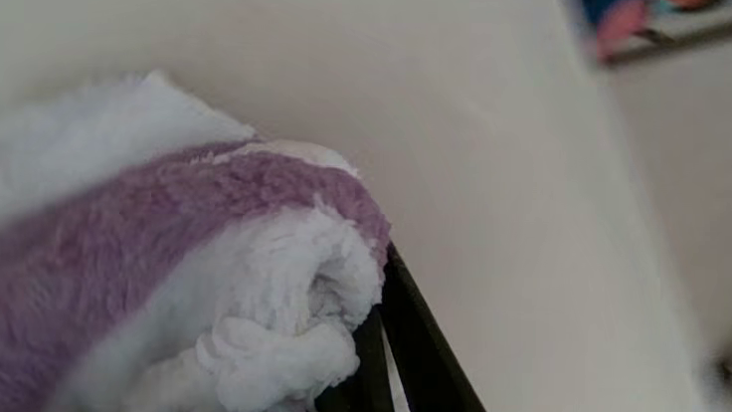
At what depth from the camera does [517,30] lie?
0.469 ft

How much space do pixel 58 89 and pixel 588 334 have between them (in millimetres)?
127

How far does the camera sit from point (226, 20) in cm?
12.5

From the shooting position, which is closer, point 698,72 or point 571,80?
point 571,80

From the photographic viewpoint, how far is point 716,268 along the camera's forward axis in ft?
3.929

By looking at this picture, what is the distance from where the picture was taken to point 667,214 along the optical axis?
1.170m

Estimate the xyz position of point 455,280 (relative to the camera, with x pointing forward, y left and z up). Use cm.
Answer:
(14.3, -1.9, -1.6)

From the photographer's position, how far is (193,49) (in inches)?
4.85

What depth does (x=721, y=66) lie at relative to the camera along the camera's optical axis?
1.184 m

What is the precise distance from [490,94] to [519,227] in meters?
0.030

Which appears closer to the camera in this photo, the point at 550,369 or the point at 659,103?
the point at 550,369

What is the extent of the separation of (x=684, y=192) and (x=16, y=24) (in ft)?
4.010

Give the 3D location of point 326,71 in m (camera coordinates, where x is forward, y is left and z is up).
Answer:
(0.131, 0.008, 0.027)

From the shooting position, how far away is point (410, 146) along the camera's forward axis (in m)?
0.138

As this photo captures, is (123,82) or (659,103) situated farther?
(659,103)

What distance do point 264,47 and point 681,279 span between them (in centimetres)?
120.7

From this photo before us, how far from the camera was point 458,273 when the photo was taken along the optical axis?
0.143m
